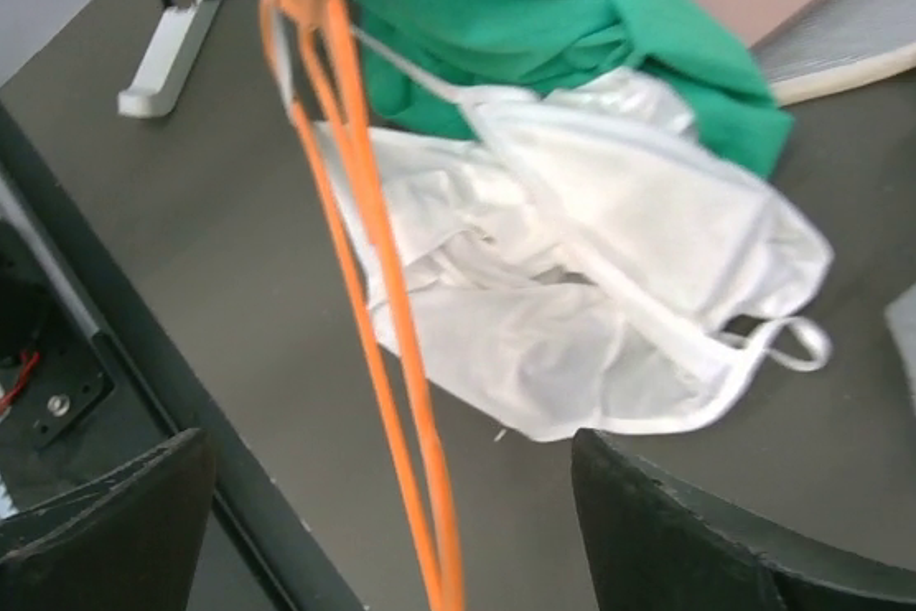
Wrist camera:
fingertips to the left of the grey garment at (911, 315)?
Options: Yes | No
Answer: Yes
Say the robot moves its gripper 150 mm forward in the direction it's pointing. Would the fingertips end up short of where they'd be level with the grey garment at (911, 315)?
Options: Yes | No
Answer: No
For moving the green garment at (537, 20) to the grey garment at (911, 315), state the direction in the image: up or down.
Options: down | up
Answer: down
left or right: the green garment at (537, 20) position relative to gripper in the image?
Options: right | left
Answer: right
